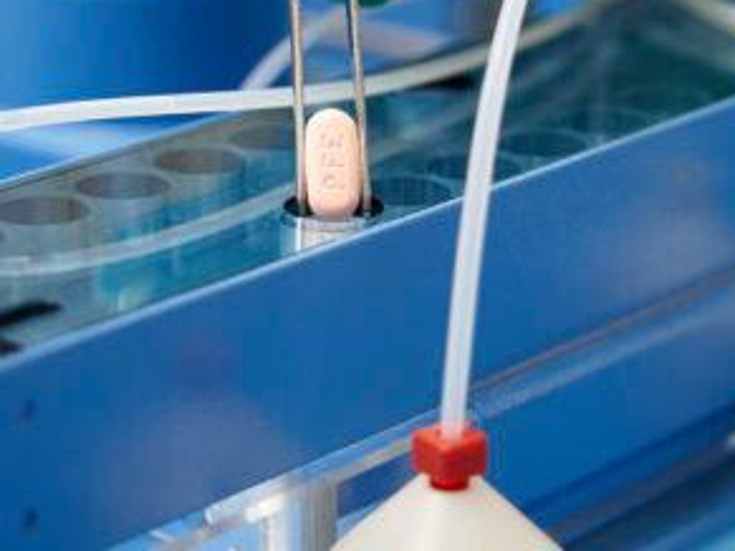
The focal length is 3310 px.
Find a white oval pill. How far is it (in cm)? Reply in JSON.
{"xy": [332, 165], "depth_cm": 68.3}
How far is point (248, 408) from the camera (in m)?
0.659
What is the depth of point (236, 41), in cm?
89.2
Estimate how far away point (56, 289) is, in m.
0.654
